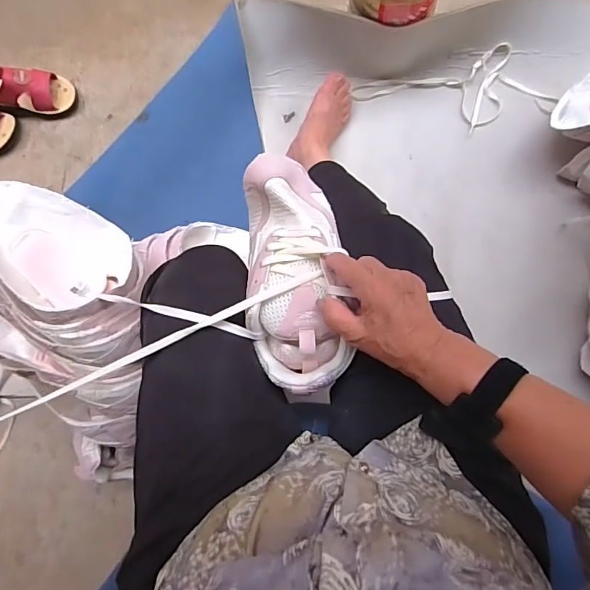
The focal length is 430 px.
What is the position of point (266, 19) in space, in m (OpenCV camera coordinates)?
(-0.052, -0.503, 0.770)

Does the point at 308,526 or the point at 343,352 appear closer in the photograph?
the point at 308,526

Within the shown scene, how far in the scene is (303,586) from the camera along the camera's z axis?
0.217 meters

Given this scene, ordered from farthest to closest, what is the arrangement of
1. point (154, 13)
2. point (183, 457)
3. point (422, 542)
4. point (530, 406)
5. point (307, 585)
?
point (154, 13), point (183, 457), point (530, 406), point (422, 542), point (307, 585)

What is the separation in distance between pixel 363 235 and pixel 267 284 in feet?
0.426

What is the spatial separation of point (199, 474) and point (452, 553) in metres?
0.210

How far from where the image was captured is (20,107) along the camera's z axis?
0.819 m

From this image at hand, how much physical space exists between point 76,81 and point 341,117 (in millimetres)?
550

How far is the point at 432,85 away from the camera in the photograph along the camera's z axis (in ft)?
2.598

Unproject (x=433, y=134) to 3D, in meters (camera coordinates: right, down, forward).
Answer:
(0.256, -0.295, 0.785)

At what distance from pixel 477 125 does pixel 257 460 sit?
71.3cm

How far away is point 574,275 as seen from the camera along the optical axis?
0.732 meters

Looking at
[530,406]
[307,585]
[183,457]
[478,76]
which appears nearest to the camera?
[307,585]

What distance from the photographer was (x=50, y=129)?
86.3 centimetres

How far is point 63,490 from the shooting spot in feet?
2.691

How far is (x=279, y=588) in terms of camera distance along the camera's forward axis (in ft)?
0.703

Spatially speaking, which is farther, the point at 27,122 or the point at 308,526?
the point at 27,122

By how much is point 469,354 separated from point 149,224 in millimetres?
658

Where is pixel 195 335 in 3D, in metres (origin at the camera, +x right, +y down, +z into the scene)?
(-0.094, 0.038, 0.410)

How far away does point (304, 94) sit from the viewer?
2.680 feet

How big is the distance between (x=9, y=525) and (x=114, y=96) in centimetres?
82.7

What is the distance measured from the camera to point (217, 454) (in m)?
0.384

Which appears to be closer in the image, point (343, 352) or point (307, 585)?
point (307, 585)
